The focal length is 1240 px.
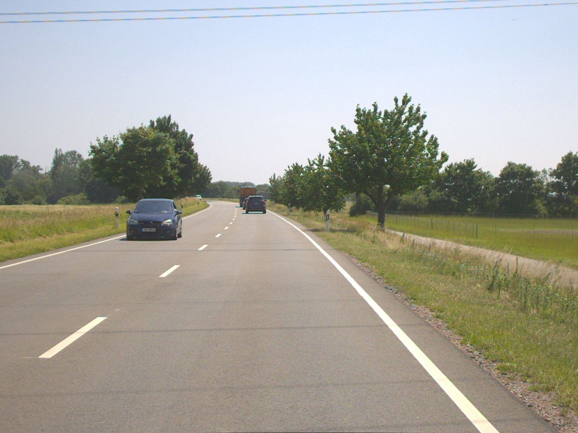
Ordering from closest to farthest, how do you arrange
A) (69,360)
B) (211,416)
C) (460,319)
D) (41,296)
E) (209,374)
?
(211,416) → (209,374) → (69,360) → (460,319) → (41,296)

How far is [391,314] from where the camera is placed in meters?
16.1

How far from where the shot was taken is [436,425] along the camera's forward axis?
8297 millimetres

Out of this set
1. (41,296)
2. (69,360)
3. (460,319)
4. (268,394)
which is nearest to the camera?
(268,394)

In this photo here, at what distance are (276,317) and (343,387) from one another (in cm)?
574

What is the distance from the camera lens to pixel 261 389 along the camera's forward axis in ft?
32.5

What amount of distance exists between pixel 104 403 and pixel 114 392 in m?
0.45

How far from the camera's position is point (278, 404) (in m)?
9.19

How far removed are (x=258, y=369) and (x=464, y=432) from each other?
3301 mm

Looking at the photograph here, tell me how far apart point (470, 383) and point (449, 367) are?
1.01m

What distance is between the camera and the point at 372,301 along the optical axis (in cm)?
1792

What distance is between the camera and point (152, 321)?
593 inches

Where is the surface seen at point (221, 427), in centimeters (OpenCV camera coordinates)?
(-45, 140, 827)

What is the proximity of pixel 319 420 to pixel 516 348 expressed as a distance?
4.70m

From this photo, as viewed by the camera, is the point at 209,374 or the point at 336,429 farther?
the point at 209,374

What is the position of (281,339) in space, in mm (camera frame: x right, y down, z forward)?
(-73, 1306, 13287)

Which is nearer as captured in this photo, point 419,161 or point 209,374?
point 209,374

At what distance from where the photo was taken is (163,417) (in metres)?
8.54

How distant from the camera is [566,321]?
1657 centimetres

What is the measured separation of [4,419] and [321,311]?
8433 millimetres

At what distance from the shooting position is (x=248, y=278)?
23.0 meters

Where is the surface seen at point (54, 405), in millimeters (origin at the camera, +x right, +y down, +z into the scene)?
(-1715, 1372, 9087)

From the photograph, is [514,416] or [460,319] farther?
[460,319]
